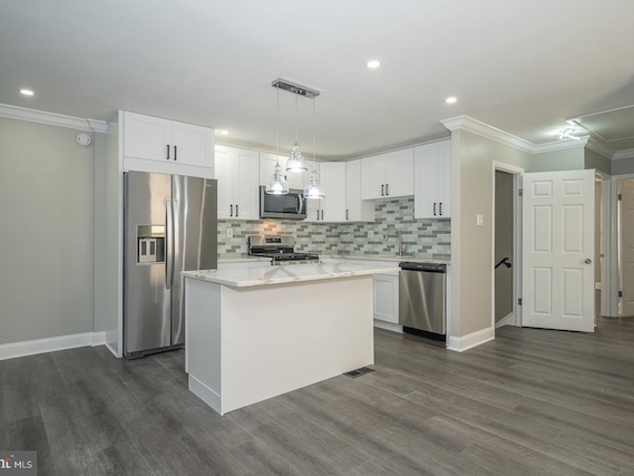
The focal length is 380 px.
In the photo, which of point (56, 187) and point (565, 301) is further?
point (565, 301)

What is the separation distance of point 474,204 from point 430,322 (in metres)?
1.41

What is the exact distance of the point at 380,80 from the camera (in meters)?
3.02

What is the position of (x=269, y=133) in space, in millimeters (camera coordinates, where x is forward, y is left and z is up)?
(4546, 574, 1254)

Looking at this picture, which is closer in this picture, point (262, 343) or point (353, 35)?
point (353, 35)

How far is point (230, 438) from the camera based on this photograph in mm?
2251

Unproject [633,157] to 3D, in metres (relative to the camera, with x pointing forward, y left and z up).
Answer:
(5.45, -4.54, 1.15)

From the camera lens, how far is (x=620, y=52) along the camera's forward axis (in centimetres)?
258

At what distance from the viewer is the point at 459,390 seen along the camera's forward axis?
2956mm

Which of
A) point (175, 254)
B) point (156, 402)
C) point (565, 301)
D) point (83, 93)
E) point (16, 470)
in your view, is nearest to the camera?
point (16, 470)

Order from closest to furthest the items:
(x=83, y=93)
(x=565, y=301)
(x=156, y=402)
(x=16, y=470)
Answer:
(x=16, y=470) < (x=156, y=402) < (x=83, y=93) < (x=565, y=301)

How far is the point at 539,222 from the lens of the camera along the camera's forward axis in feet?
16.2

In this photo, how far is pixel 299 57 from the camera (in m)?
2.64

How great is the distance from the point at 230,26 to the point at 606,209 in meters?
5.83

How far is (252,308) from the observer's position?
2708 millimetres

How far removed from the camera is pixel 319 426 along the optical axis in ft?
7.87

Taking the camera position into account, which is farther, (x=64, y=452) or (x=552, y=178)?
(x=552, y=178)

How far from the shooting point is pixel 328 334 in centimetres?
318

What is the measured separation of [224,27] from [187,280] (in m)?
1.83

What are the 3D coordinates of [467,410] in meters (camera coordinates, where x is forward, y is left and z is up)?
(2.61, -1.04, -1.19)

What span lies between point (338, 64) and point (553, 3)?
1.31 meters

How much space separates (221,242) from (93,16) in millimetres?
3179

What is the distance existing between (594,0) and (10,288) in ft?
16.7
